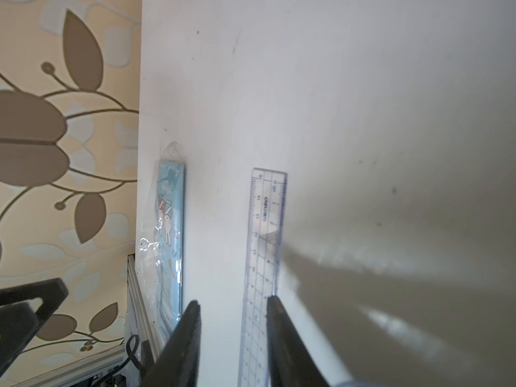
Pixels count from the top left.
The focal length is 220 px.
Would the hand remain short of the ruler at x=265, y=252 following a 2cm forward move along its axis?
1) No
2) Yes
2) Yes
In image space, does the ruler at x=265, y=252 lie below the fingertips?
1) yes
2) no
2) no
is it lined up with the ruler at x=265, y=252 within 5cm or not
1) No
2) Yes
2) Yes
